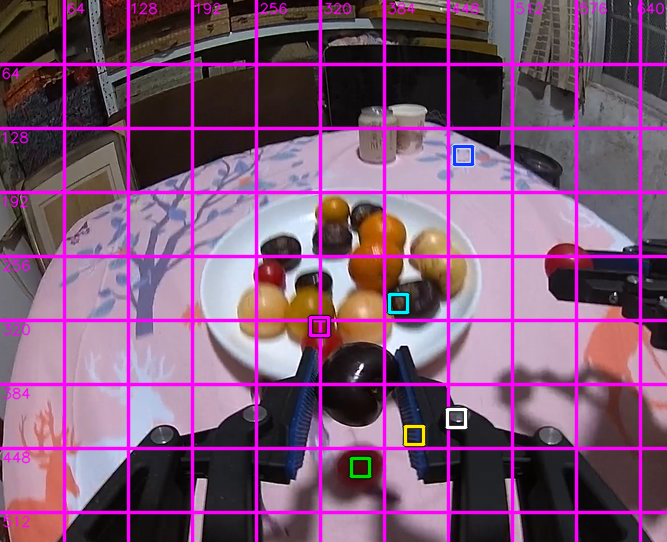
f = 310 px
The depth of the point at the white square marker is 7.1 cm.
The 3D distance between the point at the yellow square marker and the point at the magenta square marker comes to 15.0 cm.
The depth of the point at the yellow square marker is 7.4 cm.
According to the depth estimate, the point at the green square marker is 15.4 cm from the camera.
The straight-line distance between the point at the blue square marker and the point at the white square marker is 55.2 cm.
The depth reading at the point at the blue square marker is 51.3 cm.
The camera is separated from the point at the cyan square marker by 24.3 cm.
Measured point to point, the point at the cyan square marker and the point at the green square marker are 13.1 cm apart.
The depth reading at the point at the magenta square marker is 22.0 cm.
